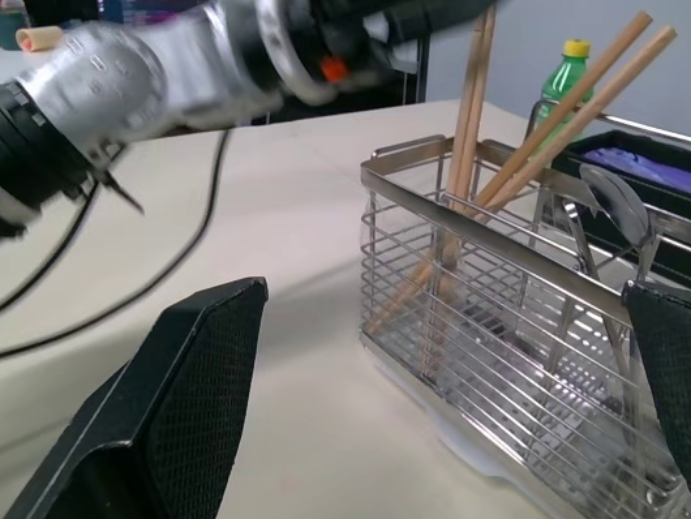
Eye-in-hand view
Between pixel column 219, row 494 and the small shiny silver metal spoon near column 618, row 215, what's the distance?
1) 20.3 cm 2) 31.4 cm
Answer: 1)
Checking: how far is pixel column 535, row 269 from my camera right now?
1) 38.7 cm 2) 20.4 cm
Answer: 2)
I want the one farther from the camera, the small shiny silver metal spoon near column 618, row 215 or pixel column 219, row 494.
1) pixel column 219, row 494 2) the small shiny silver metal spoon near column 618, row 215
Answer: 2)
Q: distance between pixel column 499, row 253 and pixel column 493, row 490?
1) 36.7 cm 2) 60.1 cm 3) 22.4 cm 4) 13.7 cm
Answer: 4)
